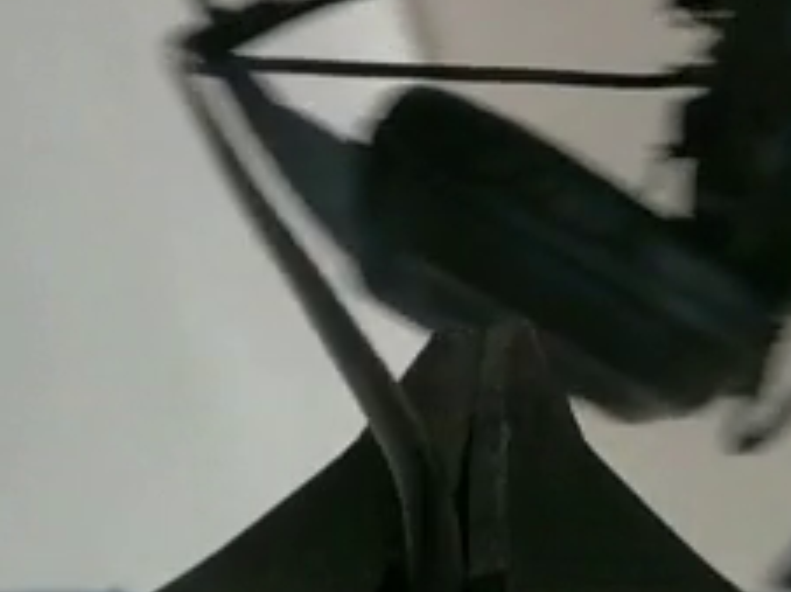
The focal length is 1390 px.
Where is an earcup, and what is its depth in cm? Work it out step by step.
Position in the image: (495, 229)
Opposite edges: (364, 170), (761, 369)
Size in the image = √((761 − 364)² + (369 − 170)²) = 444 px
True size ≈ 8.5 cm
Distance = focal length × true size ÷ size in the image = 1390 × 8.5 ÷ 444 = 26.6 cm
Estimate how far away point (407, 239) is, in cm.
26.0
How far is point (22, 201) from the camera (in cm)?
62.2
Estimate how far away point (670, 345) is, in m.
0.260
